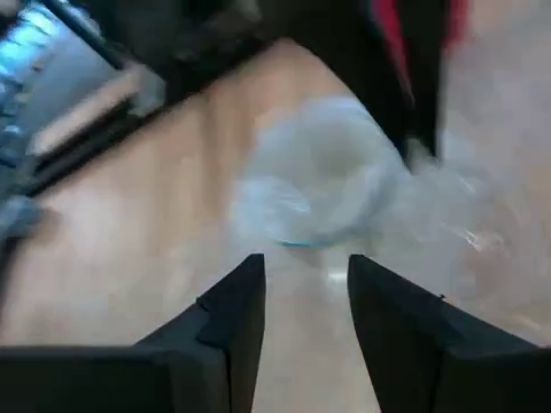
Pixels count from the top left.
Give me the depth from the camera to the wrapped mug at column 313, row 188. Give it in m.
Roughly 0.33 m.
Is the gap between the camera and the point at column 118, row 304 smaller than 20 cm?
no
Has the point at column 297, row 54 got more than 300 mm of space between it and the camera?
yes
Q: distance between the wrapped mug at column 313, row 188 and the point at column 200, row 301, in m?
approx 0.27 m
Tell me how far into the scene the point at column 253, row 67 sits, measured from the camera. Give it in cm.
Roughly 47 cm from the viewpoint.
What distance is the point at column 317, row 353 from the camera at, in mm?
Close to 266 mm.
